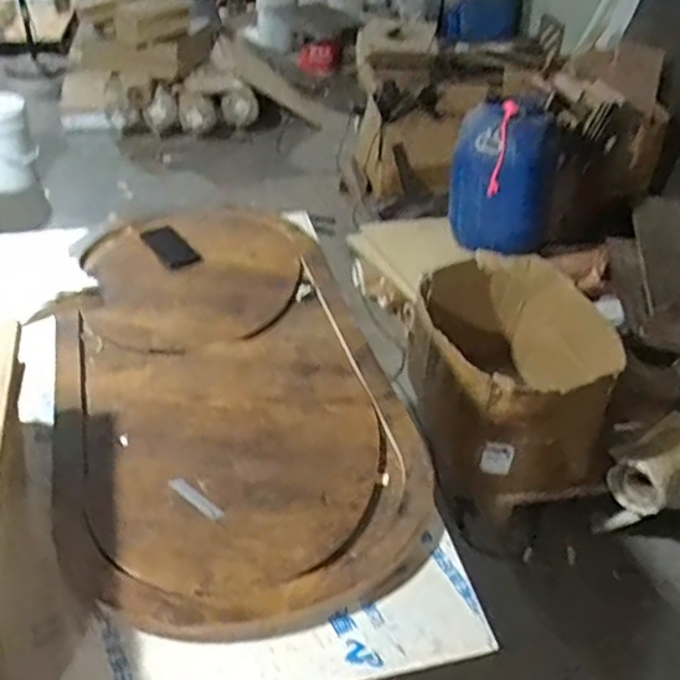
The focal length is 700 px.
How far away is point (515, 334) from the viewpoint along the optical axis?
2248mm

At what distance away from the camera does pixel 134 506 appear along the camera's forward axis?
98.9 cm

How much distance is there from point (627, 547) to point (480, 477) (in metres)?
0.470

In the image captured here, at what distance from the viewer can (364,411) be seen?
1165 millimetres

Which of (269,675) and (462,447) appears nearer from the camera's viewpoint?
(269,675)

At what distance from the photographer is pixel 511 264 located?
208.1cm

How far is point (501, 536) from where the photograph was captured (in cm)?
212.9

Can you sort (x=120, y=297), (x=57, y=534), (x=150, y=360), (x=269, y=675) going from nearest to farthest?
1. (x=269, y=675)
2. (x=57, y=534)
3. (x=150, y=360)
4. (x=120, y=297)

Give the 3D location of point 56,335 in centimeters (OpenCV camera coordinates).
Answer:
(-52.9, -0.8, 129.8)

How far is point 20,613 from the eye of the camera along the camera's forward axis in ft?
2.856

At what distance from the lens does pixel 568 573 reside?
2.092 meters

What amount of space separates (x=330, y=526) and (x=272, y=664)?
7.67 inches

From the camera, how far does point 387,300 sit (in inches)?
102.29

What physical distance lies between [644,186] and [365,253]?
40.21 inches

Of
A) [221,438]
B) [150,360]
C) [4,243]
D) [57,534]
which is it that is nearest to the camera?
[57,534]

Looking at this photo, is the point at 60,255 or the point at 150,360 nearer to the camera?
the point at 150,360

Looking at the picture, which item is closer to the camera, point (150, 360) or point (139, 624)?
point (139, 624)

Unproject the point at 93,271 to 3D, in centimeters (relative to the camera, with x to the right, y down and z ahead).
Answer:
(-50.8, -14.2, 143.5)

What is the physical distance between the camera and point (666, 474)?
2.001 m

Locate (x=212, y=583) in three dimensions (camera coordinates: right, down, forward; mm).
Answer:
(-163, 312, 891)

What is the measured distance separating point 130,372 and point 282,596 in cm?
51.6

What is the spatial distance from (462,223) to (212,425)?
5.707 feet

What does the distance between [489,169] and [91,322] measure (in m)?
1.520
